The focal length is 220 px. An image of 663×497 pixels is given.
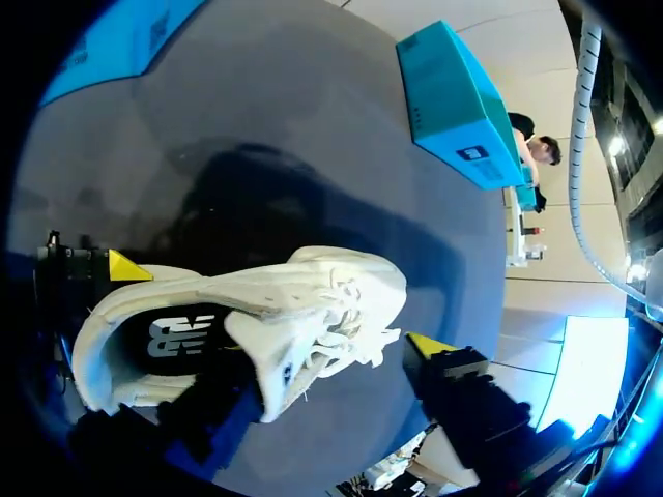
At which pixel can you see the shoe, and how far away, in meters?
(312, 285), 0.130 meters

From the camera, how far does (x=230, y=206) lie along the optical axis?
0.565 ft

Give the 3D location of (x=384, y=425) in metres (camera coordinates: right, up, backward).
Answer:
(0.071, -0.311, -0.304)

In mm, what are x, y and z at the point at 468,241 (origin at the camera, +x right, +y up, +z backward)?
(290, 31, -457)

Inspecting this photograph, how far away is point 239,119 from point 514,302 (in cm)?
215.0

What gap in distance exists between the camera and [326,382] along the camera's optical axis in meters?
0.23

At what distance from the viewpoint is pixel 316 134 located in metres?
0.22

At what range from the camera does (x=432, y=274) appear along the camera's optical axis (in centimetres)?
35.7

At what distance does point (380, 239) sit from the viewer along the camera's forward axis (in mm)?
280

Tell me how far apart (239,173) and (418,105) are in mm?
323

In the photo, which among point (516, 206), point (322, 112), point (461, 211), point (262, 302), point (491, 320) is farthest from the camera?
point (516, 206)

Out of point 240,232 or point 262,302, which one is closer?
point 262,302

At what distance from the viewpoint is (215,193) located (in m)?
0.16

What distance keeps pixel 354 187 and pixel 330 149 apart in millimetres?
55

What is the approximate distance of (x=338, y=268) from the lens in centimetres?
15.9

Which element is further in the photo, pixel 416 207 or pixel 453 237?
pixel 453 237

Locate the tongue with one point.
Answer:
(271,347)

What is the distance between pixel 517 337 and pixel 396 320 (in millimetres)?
1912

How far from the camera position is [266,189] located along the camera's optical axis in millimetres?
192
